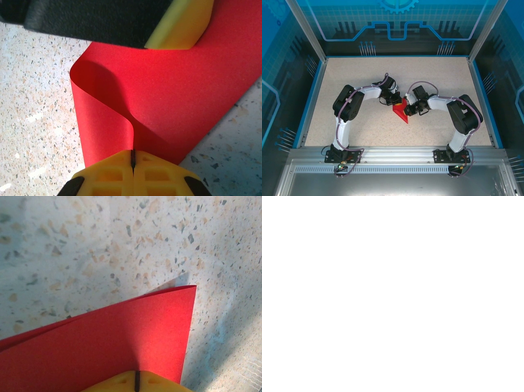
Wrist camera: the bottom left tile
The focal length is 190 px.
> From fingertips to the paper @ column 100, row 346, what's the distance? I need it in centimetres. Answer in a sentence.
Measured from the fingertips, the paper @ column 100, row 346 is 3.4 cm away.
